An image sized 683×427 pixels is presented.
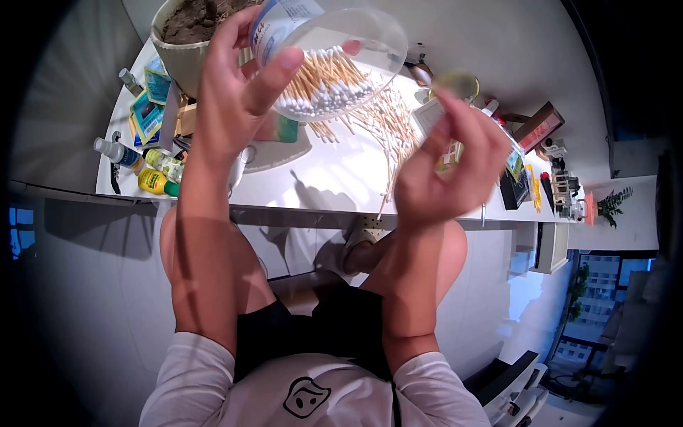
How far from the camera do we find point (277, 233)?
0.660 m

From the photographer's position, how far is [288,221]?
1.091 m

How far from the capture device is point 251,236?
0.625 metres

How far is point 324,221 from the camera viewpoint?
1124 mm

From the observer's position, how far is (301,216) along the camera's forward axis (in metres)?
1.102

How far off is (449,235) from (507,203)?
13.27 inches

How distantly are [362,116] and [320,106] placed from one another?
0.670 feet

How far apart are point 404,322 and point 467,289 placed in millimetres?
931

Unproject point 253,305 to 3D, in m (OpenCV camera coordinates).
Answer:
(-0.123, 0.141, 0.268)

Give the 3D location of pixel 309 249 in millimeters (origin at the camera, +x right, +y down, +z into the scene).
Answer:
(-102, 141, 693)

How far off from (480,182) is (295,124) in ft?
0.935

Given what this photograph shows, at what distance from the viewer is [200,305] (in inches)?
6.56

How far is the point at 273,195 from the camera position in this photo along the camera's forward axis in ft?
1.034

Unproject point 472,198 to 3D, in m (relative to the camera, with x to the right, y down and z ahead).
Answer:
(0.083, -0.004, 0.120)

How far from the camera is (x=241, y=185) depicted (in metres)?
0.303

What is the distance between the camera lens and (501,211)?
49.3cm
